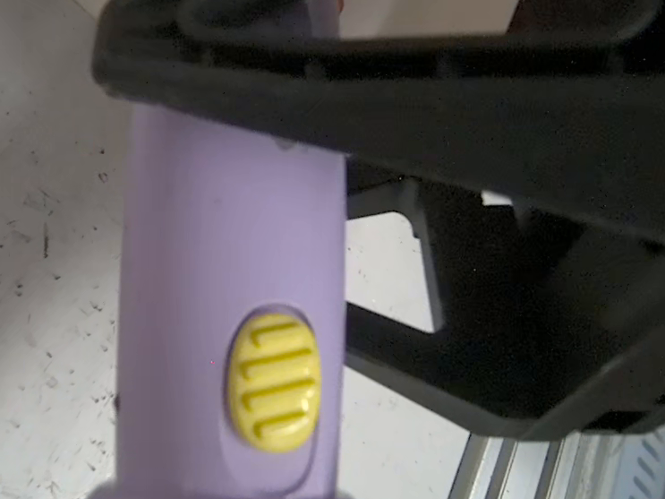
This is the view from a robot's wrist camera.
Q1. What's the camera depth reading for the lilac plastic flashlight at pixel 227,271? Round it.
A1. 8cm

Q2. Which sits closer to the camera, pixel 454,366 or pixel 207,29, in this frame?
A2. pixel 207,29

Q3. What distance is pixel 243,37 from the camera at? Round it.
A3. 7cm

Q4. How much is the distance from pixel 99,52 to the lilac plastic flashlight at pixel 227,271? Round it.
A4. 3cm

Q5. Please compute the straight-line distance between pixel 454,366 and pixel 152,216. Round it.
A5. 7cm

